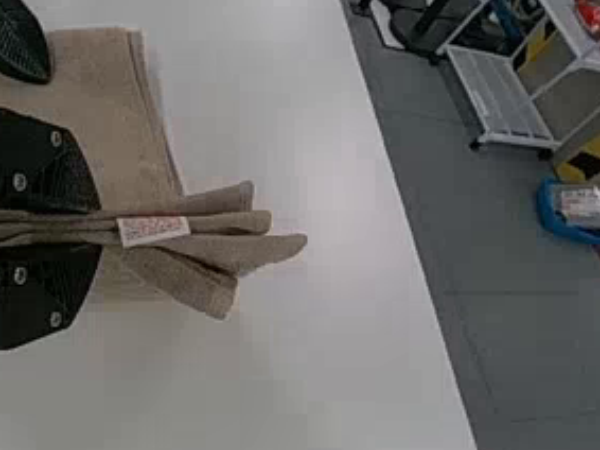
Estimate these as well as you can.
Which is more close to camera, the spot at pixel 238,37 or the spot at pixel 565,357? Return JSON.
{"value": "spot at pixel 238,37"}
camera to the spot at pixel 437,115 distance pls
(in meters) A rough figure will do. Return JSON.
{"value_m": 2.0}
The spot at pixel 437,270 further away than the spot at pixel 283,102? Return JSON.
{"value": true}
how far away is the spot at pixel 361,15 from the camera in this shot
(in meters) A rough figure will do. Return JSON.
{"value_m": 2.2}
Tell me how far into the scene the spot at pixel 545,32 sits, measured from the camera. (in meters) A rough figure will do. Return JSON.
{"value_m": 2.2}
